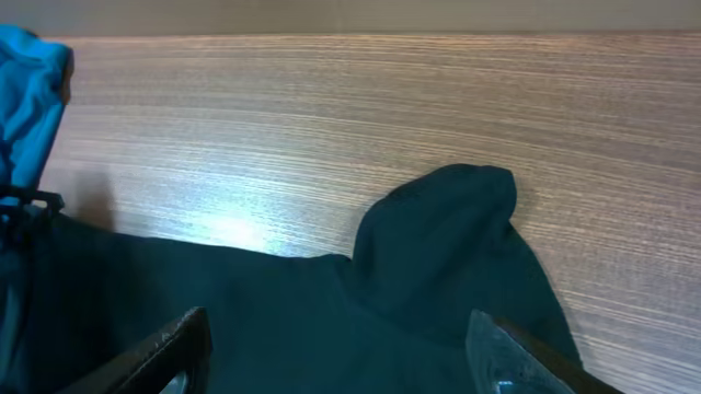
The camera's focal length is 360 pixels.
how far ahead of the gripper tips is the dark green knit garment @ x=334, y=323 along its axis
Approximately 13.0 centimetres.
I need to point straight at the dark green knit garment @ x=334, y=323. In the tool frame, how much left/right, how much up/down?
Left by 1.0 centimetres, down by 12.5 centimetres.
